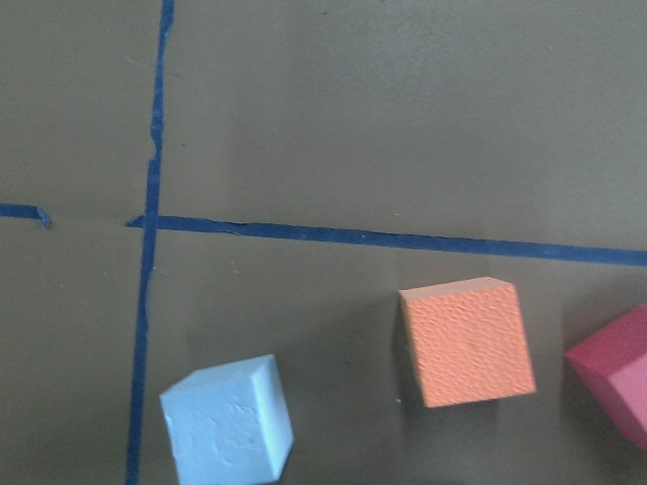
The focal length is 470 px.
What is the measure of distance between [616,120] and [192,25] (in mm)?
300

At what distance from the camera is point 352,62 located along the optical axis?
1.071 feet

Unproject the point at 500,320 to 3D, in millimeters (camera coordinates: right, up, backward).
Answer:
(97, -44, -257)

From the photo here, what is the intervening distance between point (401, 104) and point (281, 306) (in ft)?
0.538

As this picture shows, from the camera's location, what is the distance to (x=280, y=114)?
1.088 ft

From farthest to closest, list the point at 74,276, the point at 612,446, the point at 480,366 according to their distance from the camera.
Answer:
the point at 74,276
the point at 612,446
the point at 480,366

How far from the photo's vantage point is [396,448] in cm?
32.2

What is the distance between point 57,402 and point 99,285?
9.4cm

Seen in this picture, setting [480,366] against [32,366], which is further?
[32,366]

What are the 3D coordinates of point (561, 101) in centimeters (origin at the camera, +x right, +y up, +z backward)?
(15.8, 9.3, -31.2)

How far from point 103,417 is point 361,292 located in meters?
0.212

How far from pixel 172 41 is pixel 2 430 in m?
0.319

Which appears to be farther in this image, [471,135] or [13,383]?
[13,383]

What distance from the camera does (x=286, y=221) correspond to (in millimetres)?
331

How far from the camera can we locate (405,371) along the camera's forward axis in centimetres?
32.2

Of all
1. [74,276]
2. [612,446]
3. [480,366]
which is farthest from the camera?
[74,276]

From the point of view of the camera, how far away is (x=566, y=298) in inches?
12.22

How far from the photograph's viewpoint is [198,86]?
33.8 centimetres

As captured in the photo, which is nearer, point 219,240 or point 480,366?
point 480,366

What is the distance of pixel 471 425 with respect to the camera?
0.317m

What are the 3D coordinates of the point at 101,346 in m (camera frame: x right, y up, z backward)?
(-0.165, -0.078, -0.345)

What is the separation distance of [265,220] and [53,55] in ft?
0.674

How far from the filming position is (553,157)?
31.2 centimetres
